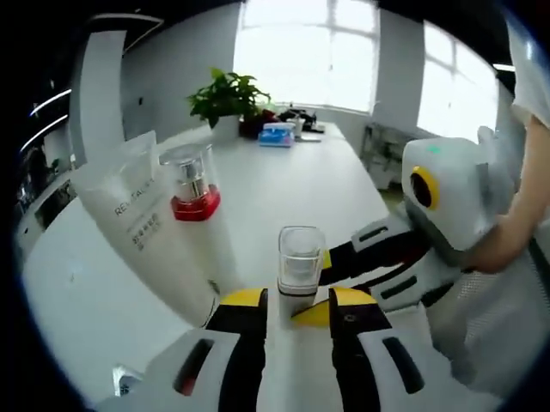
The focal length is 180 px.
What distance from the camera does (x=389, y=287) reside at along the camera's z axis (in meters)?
0.104

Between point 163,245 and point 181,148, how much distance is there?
2.87 inches

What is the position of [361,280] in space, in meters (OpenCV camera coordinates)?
(0.090, 0.091, 0.218)

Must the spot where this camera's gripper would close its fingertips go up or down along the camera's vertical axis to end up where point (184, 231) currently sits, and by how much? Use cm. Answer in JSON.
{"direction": "up", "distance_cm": 3.6}

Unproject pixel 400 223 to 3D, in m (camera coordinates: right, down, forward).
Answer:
(0.090, 0.010, 0.135)

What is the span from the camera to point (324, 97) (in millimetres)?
1796

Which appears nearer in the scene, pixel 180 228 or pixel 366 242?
pixel 180 228

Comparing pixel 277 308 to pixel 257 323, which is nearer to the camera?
pixel 257 323

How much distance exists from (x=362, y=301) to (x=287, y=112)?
4.189 ft

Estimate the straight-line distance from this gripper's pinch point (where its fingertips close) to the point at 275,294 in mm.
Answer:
91

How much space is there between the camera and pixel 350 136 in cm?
196.1

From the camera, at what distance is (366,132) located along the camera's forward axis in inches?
73.55

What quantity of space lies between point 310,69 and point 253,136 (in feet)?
4.913

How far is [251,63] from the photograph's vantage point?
1570mm

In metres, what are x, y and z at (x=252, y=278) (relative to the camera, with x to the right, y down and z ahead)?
(-0.052, 0.085, 0.216)

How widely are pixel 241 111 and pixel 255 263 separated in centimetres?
73.1

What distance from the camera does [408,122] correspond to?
1711 millimetres

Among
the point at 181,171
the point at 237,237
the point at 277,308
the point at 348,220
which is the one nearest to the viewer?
the point at 181,171

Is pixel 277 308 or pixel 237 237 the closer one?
pixel 277 308

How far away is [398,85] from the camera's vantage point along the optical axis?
4.844 feet

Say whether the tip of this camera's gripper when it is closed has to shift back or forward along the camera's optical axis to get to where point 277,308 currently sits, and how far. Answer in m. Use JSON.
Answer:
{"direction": "forward", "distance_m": 0.060}

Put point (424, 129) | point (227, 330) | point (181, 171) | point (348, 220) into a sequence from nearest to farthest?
point (227, 330), point (181, 171), point (348, 220), point (424, 129)

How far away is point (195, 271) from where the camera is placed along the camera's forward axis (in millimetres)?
124

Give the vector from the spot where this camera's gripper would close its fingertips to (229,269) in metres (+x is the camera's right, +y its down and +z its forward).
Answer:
(-0.056, 0.003, 0.031)

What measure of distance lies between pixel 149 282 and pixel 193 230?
53 millimetres

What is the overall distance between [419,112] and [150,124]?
150.55 inches

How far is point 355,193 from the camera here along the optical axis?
1.359 ft
